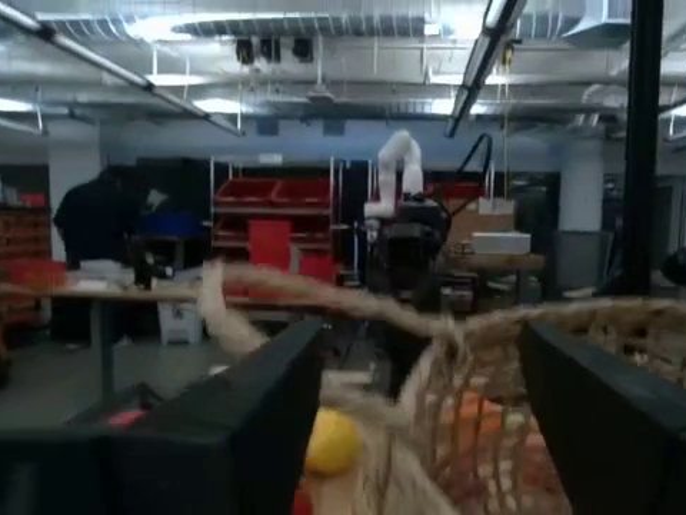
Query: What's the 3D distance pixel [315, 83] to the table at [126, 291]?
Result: That's roughly 2.80 metres.
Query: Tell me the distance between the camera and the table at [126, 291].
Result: Close to 2.59 metres.
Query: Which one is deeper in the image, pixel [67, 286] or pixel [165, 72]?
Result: My answer is pixel [165, 72].
